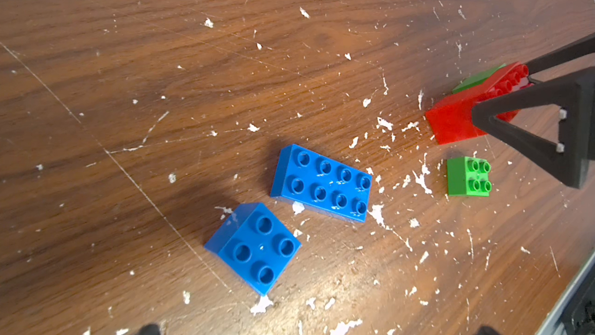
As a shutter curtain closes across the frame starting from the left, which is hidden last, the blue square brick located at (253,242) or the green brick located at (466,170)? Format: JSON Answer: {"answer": "the green brick"}
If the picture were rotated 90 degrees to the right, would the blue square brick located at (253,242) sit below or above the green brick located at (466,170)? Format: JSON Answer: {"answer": "above"}
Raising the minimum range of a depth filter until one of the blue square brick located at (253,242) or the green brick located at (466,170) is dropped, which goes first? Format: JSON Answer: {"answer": "the blue square brick"}
